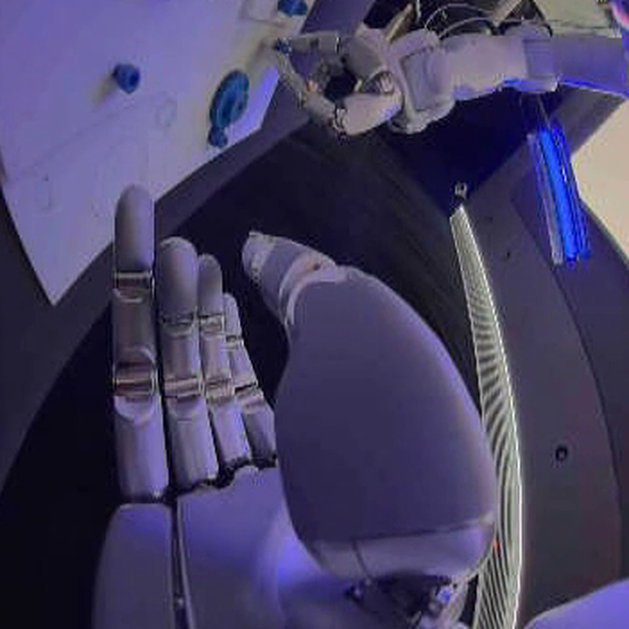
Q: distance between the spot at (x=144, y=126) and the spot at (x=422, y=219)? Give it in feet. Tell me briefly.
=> Straight line: 8.1 feet.
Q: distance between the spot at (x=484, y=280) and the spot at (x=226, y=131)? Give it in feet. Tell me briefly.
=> Straight line: 8.7 feet.
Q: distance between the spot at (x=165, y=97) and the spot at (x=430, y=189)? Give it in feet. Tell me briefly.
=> Straight line: 11.0 feet.
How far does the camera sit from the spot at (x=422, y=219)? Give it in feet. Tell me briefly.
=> Maybe 7.2 feet.
